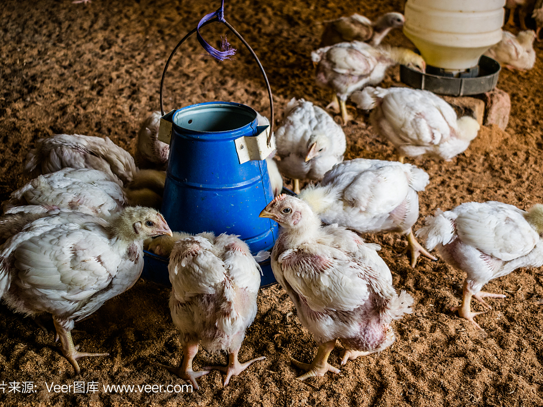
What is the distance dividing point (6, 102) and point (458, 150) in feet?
14.1

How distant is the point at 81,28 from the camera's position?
20.7ft

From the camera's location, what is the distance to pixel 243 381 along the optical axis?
2.33 metres

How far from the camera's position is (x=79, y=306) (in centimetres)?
226

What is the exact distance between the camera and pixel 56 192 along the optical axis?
2.61 meters

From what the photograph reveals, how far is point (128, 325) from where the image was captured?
8.53ft

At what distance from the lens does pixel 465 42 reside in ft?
14.0

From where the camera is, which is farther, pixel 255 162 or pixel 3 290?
pixel 255 162

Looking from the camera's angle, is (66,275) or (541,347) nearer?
(66,275)

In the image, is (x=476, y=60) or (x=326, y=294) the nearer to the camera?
(x=326, y=294)

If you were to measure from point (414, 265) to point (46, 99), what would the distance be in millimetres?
3956

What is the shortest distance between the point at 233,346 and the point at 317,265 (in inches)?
22.3

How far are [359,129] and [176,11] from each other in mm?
3978

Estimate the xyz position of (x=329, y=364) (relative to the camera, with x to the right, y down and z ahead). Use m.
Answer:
(0.31, 0.85, 2.40)

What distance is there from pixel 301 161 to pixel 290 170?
162 mm

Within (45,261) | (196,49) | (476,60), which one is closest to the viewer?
(45,261)

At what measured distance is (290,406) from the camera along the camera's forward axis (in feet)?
7.26

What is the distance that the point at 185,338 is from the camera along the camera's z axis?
2252mm

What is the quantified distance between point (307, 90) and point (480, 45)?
196cm

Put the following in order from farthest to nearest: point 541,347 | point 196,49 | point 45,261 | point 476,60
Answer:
point 196,49
point 476,60
point 541,347
point 45,261

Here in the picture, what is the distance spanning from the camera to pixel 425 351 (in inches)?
98.7

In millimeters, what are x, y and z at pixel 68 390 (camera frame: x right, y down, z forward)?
(-992, 916, 2232)

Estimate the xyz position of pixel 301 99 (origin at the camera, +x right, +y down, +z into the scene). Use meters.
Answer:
(0.25, -0.89, 3.90)
